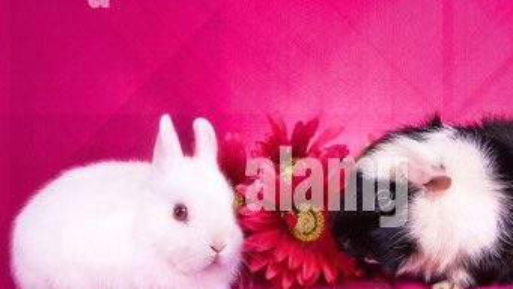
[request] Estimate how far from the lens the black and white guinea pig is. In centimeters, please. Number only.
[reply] 70.2
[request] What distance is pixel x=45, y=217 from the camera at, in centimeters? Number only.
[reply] 67.4
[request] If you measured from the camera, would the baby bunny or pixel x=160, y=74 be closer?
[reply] baby bunny
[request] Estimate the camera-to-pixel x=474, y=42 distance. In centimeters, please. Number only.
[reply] 87.2
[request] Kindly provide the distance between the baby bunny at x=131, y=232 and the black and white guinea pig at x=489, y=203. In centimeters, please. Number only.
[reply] 25.3
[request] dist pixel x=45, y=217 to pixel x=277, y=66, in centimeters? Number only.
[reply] 27.9
